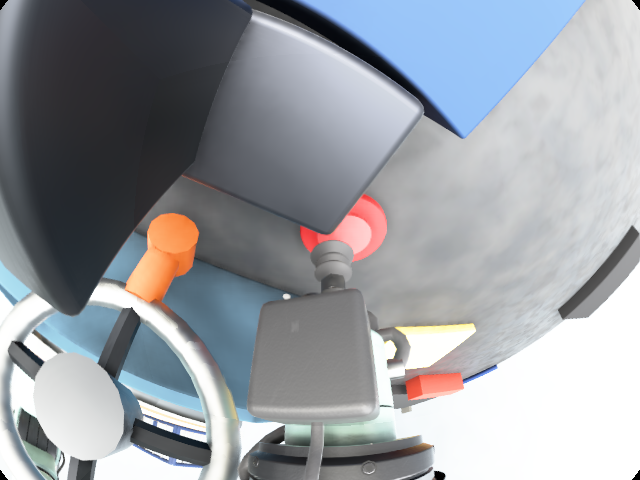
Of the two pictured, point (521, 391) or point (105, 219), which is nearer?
point (105, 219)

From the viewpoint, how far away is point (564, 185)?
0.427 ft

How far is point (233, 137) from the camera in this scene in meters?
0.07

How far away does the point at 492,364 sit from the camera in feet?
1.65

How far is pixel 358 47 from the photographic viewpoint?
0.07 m

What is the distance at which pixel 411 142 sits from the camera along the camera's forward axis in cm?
12.3

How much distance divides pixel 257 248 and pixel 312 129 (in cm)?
12.2

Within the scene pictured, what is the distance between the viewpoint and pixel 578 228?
163 mm

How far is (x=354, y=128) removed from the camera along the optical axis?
0.07 meters

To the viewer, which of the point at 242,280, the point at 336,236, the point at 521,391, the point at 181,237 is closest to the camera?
the point at 181,237

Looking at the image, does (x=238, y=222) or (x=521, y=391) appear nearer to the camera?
(x=238, y=222)

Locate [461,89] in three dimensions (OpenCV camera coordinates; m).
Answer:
(0.051, -0.054, 0.063)

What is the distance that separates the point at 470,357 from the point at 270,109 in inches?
22.38

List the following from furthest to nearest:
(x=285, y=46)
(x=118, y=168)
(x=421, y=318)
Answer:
(x=421, y=318)
(x=285, y=46)
(x=118, y=168)

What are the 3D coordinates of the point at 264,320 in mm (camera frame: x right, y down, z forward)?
(-16, 23, 65)

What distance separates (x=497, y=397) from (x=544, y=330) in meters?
0.84

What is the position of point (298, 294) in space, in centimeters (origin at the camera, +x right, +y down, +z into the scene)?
(-2.0, 5.1, 21.7)

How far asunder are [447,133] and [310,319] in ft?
0.42

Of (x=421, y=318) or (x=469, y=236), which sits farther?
(x=421, y=318)

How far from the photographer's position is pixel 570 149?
107 mm

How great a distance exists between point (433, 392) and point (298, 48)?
0.60 m

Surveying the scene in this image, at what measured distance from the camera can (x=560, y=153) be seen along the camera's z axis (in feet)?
0.37

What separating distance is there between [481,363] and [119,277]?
2.384ft
